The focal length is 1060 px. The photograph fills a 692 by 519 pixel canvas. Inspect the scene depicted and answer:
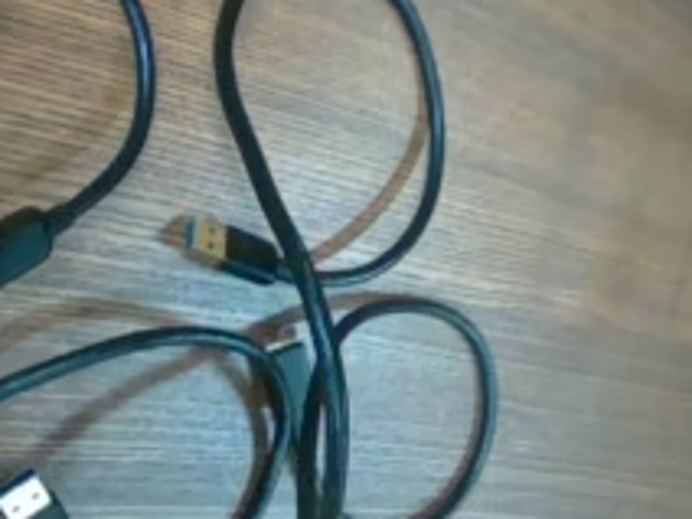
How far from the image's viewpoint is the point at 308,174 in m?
0.362

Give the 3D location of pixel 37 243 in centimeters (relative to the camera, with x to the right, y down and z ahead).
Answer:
(-8.0, -0.4, 27.8)

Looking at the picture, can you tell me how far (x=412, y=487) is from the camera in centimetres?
41.6

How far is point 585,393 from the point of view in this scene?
1.576ft

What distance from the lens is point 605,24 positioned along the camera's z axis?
1.492 ft

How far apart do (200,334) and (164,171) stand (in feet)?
0.170

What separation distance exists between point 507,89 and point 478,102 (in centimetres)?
1.8

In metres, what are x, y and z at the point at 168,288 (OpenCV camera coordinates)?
(-0.055, 0.009, 0.333)

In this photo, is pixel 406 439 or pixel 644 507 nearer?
pixel 406 439

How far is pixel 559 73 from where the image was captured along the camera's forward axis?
440mm

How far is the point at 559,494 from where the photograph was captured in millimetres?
477

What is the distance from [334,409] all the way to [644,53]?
0.239 meters

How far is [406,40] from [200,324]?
128 millimetres

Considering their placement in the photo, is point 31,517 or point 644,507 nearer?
point 31,517

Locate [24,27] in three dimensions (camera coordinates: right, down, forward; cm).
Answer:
(-8.9, -6.4, 29.3)

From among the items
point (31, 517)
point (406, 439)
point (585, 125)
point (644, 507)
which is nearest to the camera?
point (31, 517)

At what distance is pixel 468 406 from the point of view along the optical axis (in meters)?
0.431

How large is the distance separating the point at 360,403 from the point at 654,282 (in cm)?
18.6

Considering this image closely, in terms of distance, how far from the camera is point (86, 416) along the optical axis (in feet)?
1.054

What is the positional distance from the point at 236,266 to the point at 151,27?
0.259ft

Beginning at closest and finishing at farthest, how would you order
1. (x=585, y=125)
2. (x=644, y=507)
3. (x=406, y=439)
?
(x=406, y=439)
(x=585, y=125)
(x=644, y=507)

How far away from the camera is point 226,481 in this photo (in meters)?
0.359
